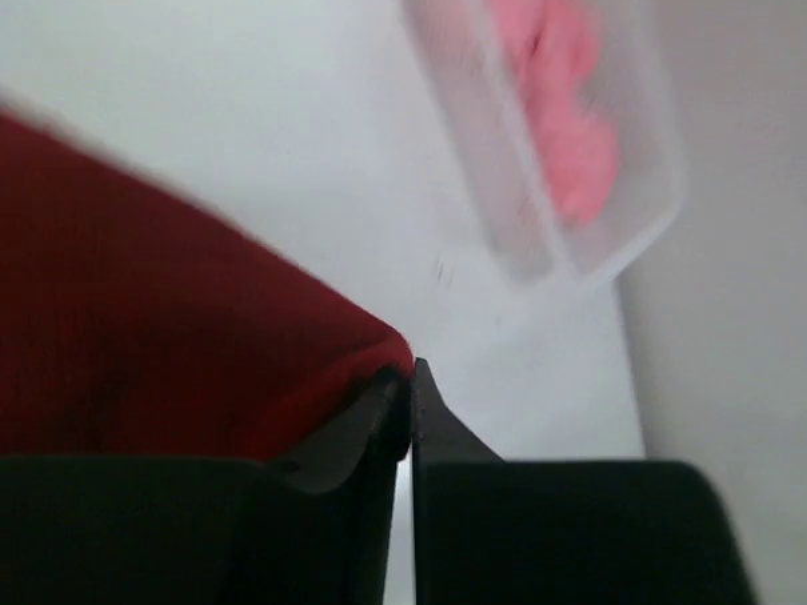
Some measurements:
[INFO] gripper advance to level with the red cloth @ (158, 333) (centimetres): 3.9
